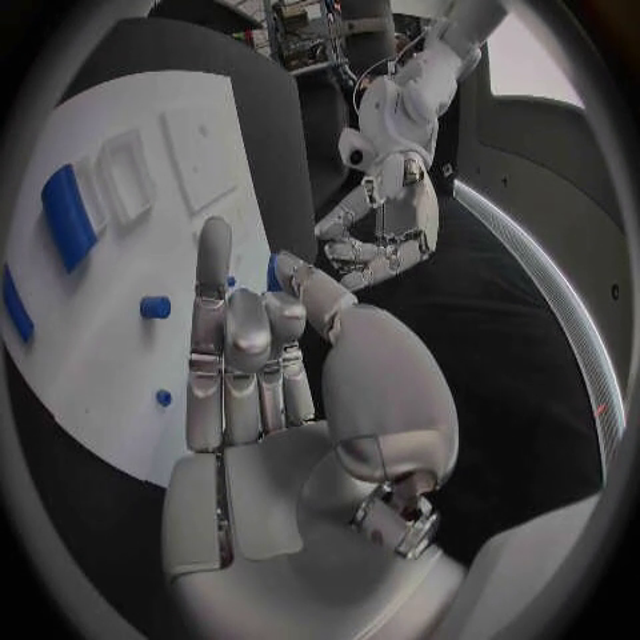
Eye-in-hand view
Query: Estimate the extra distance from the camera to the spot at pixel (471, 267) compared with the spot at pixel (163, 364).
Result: 91.4 centimeters
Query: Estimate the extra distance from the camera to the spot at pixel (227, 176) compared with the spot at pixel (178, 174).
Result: 7.9 centimeters
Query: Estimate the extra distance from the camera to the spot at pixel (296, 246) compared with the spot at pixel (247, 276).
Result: 23.4 centimeters
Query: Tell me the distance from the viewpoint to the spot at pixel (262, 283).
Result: 35.4 centimeters
